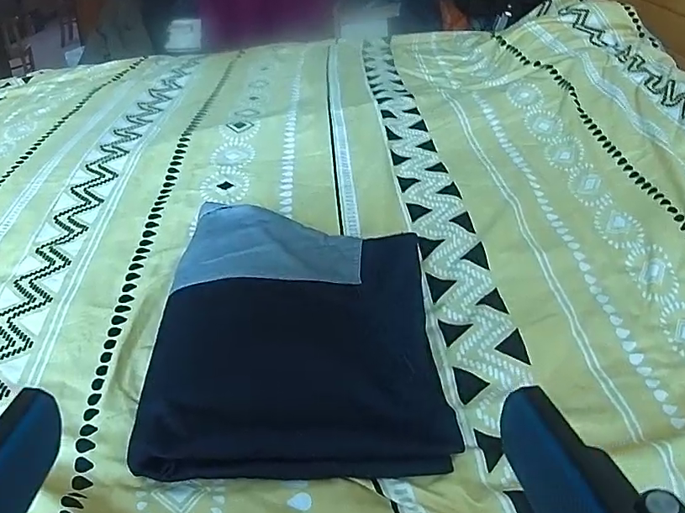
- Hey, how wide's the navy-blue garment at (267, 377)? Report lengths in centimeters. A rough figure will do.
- I'd estimate 27 centimeters.
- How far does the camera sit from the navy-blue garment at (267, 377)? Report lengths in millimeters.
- Somewhere near 450 millimeters.
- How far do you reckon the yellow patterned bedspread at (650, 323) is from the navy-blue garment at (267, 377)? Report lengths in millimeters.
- About 453 millimeters, straight-line.
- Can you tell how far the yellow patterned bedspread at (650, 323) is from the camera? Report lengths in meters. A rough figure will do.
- Maybe 0.49 meters.
